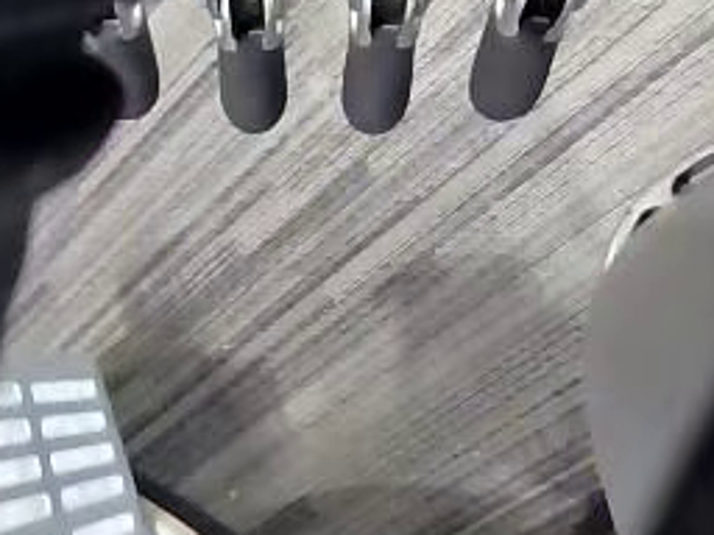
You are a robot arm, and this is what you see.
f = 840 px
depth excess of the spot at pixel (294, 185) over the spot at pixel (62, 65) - 65.4 centimeters
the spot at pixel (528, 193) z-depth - 65.0 centimeters
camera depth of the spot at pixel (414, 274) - 68.0 centimeters
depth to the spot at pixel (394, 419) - 67.8 centimeters
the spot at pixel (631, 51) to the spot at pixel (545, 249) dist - 15.3 centimeters
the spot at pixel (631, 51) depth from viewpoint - 63.3 centimeters
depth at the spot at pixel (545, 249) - 64.3 centimeters
